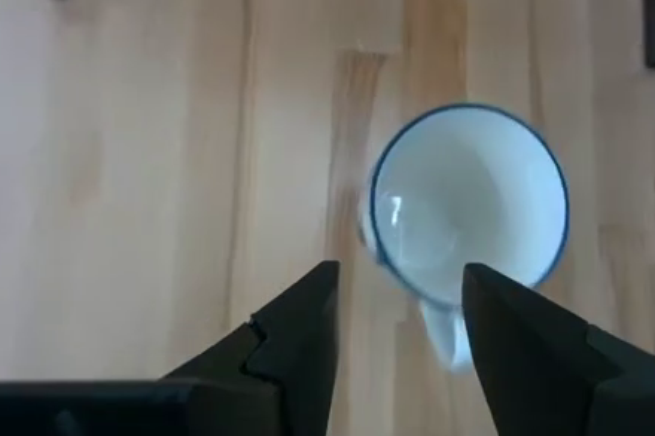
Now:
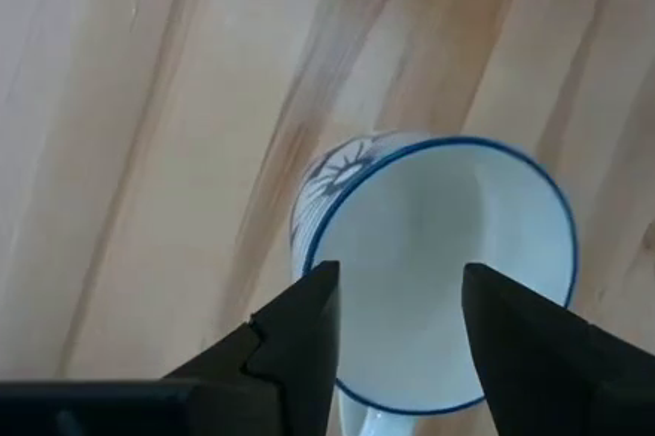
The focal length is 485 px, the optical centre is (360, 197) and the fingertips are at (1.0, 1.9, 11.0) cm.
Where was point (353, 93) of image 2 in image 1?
[375, 151]
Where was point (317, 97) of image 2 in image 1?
[351, 162]
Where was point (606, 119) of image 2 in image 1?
[574, 108]
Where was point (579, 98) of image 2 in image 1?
[546, 100]
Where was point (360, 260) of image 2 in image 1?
[421, 255]
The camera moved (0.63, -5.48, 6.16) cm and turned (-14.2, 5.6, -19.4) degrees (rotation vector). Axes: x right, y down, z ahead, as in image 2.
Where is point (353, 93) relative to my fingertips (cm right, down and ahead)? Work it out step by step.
In image 1: (375, 151)
Lens distortion: small
With the camera's turn undone = (375, 151) rotated by (14.2, -5.6, 19.4) degrees = (364, 26)
Shift in y = 26 - 93 = -67 px
Pixels from centre = 26 - 197 = -171 px
Depth = (focal length × move down - pixels from centre × move ahead) / shift = (485 × (-5.48) - (-171) × 6.16) / (-67) = (-2657.8 - (-1053.36)) / (-67) = -1604.44 / (-67) = 23.9 cm
Right of the camera = (x - centre x) × depth / focal length = (353 - 360) × 23.9 / 485 = -0.3 cm
Down from the camera = (y - centre y) × depth / focal length = (93 - 197) × 23.9 / 485 = -5.1 cm
Offset = (right, down, depth) - fingertips = (-0.3, -5.1, 23.9) - (1.0, 1.9, 11.0) = (-1.3, -7.0, 12.9) cm
Between the fingers? no
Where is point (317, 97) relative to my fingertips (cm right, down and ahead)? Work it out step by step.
In image 1: (351, 162)
Lens distortion: small
With the camera's turn undone = (351, 162) rotated by (14.2, -5.6, 19.4) degrees = (336, 29)
Shift in y = 29 - 97 = -68 px
Pixels from centre = 29 - 197 = -168 px
Depth = (focal length × move down - pixels from centre × move ahead) / shift = (485 × (-5.48) - (-168) × 6.16) / (-68) = (-2657.8 - (-1034.88)) / (-68) = -1622.92 / (-68) = 23.9 cm
Right of the camera = (x - centre x) × depth / focal length = (317 - 360) × 23.9 / 485 = -2.1 cm
Down from the camera = (y - centre y) × depth / focal length = (97 - 197) × 23.9 / 485 = -4.9 cm
Offset = (right, down, depth) - fingertips = (-2.1, -4.9, 23.9) - (1.0, 1.9, 11.0) = (-3.1, -6.8, 12.9) cm
Between the fingers? no
